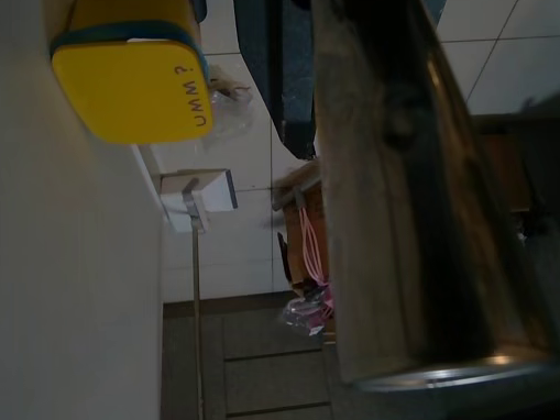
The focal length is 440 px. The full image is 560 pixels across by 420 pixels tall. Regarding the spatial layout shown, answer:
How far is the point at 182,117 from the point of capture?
72.7 centimetres

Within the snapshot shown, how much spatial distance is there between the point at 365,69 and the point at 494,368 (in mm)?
47

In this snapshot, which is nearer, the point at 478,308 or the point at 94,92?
the point at 478,308

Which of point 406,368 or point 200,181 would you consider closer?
point 406,368

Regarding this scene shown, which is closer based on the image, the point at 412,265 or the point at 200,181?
the point at 412,265

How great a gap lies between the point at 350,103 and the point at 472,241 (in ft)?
0.09

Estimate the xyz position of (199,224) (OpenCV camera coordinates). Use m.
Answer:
(-0.244, 0.045, 1.322)

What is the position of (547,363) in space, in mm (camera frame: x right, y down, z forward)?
(33, 19, 53)

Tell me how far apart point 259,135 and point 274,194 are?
0.28m

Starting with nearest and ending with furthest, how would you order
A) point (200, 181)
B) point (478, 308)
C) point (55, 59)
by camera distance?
point (478, 308) < point (55, 59) < point (200, 181)

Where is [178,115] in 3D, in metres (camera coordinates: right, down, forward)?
(-0.169, -0.157, 0.724)

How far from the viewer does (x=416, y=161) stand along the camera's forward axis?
0.06 m

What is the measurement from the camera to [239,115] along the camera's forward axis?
1.00 metres

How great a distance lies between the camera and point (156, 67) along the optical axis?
63.7cm

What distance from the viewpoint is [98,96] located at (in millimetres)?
675

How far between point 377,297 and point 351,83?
0.114 feet

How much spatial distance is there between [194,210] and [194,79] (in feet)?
2.18

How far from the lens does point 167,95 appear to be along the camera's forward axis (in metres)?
0.68

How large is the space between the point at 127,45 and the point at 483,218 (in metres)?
0.64

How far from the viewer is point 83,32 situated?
2.014 ft

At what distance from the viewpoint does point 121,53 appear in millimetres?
609

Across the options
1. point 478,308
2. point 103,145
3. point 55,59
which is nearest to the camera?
point 478,308

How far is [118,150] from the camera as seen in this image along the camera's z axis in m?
0.92
